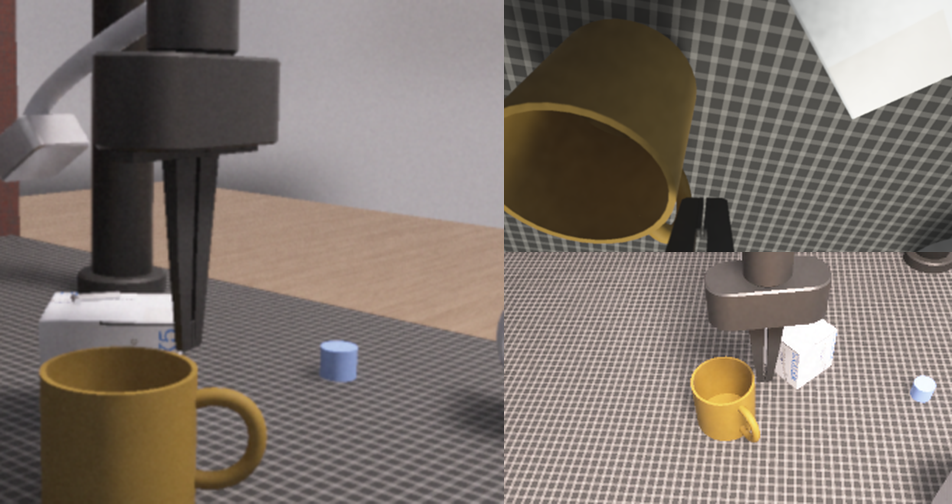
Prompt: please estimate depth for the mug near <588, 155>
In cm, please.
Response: Close to 19.5 cm.

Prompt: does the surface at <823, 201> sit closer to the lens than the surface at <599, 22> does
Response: No

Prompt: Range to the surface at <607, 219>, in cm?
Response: It's roughly 16.8 cm from the lens.

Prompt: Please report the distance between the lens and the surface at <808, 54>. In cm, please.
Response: It's roughly 18.2 cm from the lens.

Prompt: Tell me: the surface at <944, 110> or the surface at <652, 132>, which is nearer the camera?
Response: The nearer one is the surface at <652, 132>.

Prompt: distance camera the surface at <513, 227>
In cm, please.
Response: 28.8 cm or so.

